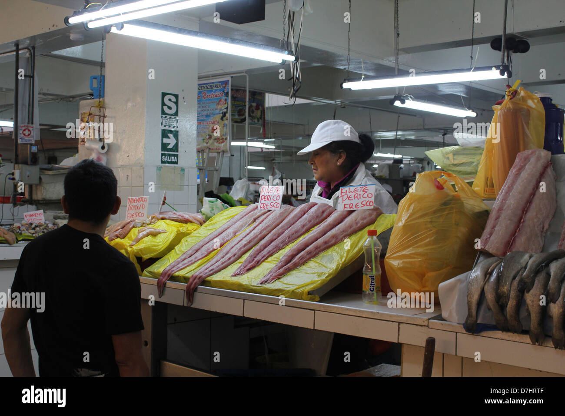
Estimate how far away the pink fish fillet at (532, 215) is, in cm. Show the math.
Opposite edges: (551, 164), (513, 251)
Real span: about 37.6 cm
Span in the image = sqrt((551 - 513)^2 + (251 - 164)^2) = 95 px
Focal length: about 550 px
Depth = focal length * real span / span in the image = 550 * 37.6 / 95 = 217.7 cm
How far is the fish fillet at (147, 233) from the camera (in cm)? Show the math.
Opposite edges: (129, 244), (165, 229)
Real span: about 25.2 cm
Span in the image = sqrt((165 - 129)^2 + (244 - 229)^2) = 39 px
Depth = focal length * real span / span in the image = 550 * 25.2 / 39 = 355.4 cm
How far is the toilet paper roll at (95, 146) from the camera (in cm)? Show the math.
Opposite edges: (84, 143), (108, 149)
Real span: about 25.4 cm
Span in the image = sqrt((108 - 84)^2 + (149 - 143)^2) = 25 px
Depth = focal length * real span / span in the image = 550 * 25.4 / 25 = 558.8 cm
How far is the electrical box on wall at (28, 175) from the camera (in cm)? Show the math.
Opposite edges: (16, 173), (39, 173)
Real span: about 24.7 cm
Span in the image = 39 - 16 = 23 px
Depth = focal length * real span / span in the image = 550 * 24.7 / 23 = 590.7 cm
